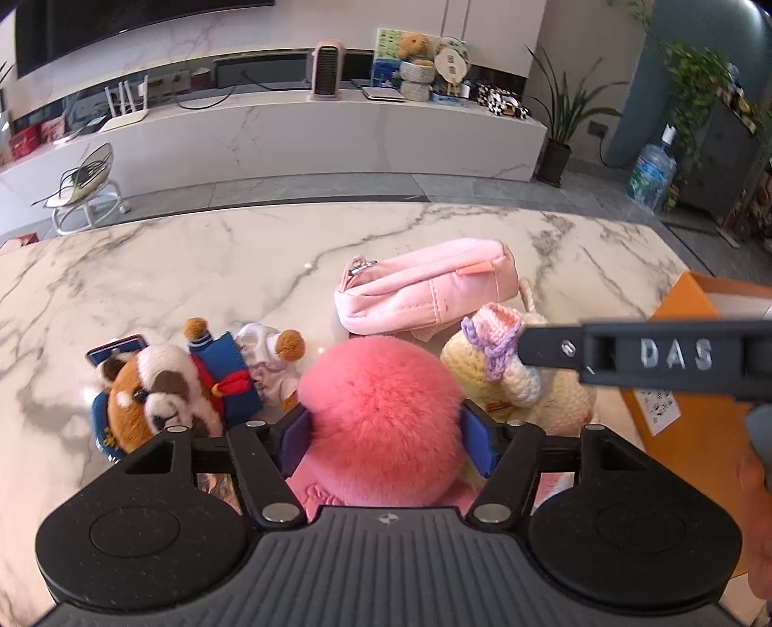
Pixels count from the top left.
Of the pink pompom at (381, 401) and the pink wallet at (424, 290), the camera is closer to the pink pompom.
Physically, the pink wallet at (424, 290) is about 0.117 metres in length.
